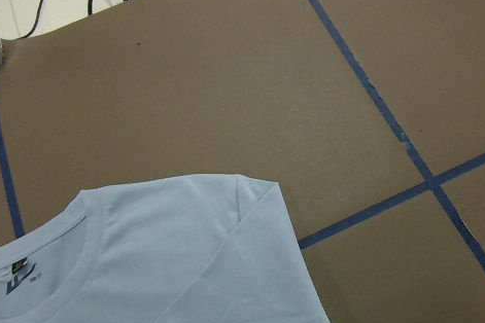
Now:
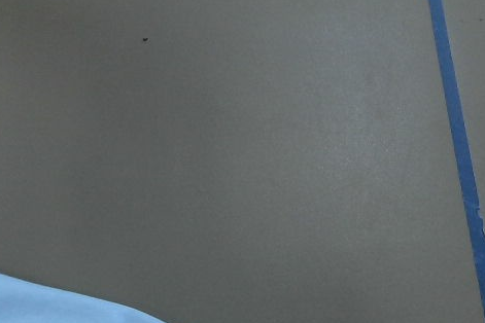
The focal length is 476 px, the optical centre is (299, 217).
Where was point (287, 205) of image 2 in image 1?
[252, 97]
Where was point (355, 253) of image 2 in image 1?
[297, 104]
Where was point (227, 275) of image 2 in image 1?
[235, 140]
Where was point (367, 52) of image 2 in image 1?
[263, 10]
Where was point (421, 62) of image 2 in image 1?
[294, 3]
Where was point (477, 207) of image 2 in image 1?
[351, 58]
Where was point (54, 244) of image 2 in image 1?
[137, 163]
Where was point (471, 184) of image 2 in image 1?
[344, 49]
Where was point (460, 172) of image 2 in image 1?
[336, 46]
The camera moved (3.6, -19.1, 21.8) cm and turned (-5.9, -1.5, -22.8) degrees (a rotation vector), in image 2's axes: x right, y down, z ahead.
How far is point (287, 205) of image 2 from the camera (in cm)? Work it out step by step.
In image 1: (252, 97)
Lens distortion: small
Without the rotation = (252, 97) rotated by (5.9, 1.5, 22.8) degrees = (324, 38)
Shift in y = 38 - 205 = -167 px
Pixels from centre = 38 - 217 = -179 px
Depth = (focal length · move down - pixels from centre · move ahead) / shift = (476 · (-19.1) - (-179) · 21.8) / (-167) = (-9091.6 - (-3902.2)) / (-167) = -5189.4 / (-167) = 31.1 cm
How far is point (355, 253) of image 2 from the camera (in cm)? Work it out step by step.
In image 1: (297, 104)
Lens distortion: small
Without the rotation = (297, 104) rotated by (5.9, 1.5, 22.8) degrees = (364, 63)
Shift in y = 63 - 253 = -190 px
Pixels from centre = 63 - 217 = -154 px
Depth = (focal length · move down - pixels from centre · move ahead) / shift = (476 · (-19.1) - (-154) · 21.8) / (-190) = (-9091.6 - (-3357.2)) / (-190) = -5734.4 / (-190) = 30.2 cm
